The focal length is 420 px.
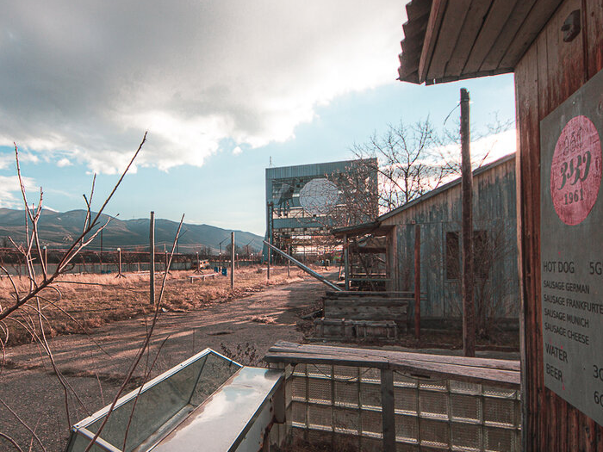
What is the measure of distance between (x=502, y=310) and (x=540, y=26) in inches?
347

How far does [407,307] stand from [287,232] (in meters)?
36.9

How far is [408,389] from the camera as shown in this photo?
12.9ft

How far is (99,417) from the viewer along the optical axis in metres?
2.31

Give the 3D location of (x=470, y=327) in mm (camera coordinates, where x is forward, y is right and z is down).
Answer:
(7135, 2594, 1670)

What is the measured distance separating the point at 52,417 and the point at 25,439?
0.68 meters

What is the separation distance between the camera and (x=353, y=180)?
24913 millimetres

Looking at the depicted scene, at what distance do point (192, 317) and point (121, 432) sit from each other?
35.2 feet

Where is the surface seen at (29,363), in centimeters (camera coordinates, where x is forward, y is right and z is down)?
(660, -493, 250)

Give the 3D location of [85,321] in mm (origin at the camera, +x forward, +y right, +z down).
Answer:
(10364, -5948, 2635)

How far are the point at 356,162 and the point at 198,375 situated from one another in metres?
22.1

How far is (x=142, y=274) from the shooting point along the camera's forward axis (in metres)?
27.8

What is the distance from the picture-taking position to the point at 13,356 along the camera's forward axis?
23.4 feet

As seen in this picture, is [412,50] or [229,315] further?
[229,315]

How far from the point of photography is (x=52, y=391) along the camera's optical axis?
5242mm

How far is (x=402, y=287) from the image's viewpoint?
12.2 metres

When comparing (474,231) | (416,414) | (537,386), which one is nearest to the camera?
(537,386)

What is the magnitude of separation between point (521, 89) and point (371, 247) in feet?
46.6

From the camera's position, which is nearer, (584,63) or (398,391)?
(584,63)

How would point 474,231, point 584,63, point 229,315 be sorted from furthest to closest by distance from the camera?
1. point 229,315
2. point 474,231
3. point 584,63

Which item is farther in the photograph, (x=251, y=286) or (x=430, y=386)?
(x=251, y=286)

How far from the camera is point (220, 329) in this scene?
428 inches

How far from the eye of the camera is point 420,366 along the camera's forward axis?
3.42m
